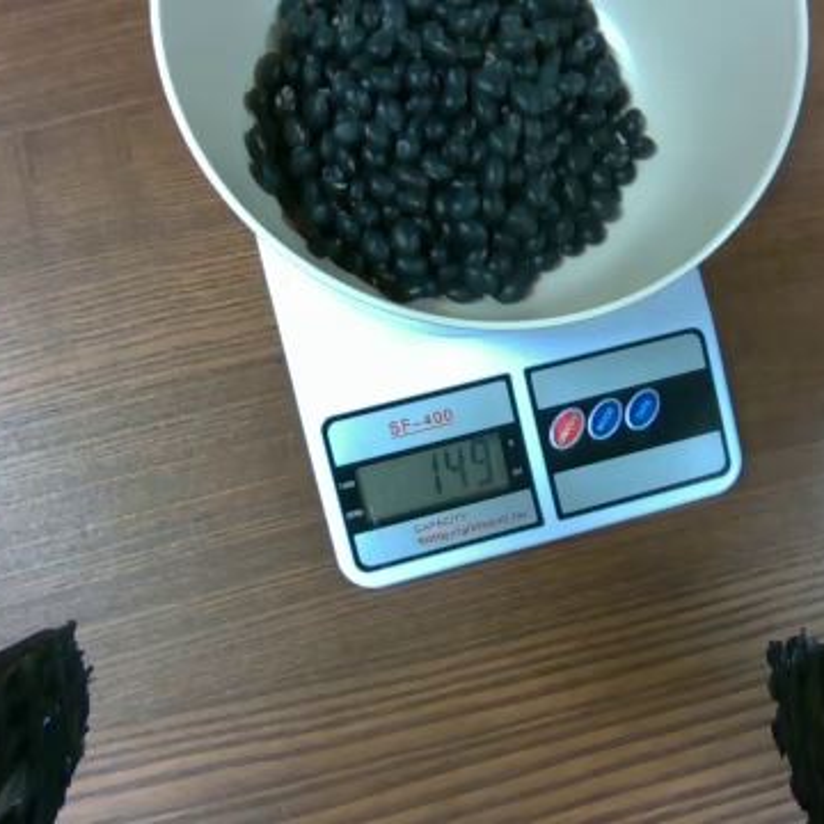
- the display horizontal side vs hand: left
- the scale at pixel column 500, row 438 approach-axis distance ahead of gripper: 0.161 m
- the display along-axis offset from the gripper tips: 0.152 m
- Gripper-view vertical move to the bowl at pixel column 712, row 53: up
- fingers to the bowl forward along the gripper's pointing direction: 0.181 m
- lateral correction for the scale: right
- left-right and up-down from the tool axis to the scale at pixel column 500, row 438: 0.018 m to the right and 0.051 m down
